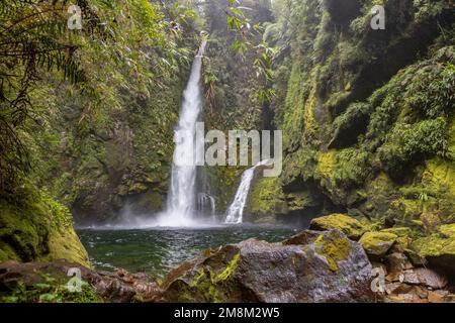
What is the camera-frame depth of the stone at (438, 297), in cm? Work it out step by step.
Edge pixels: (427, 296), (447, 296)
Actual size across the line of sight ≈ 24.7 cm
Apparent size = 447 − 427 = 20 px
Focal length ≈ 310 px
Depth = focal length × actual size ÷ apparent size = 310 × 24.7 ÷ 20 = 382.9 cm
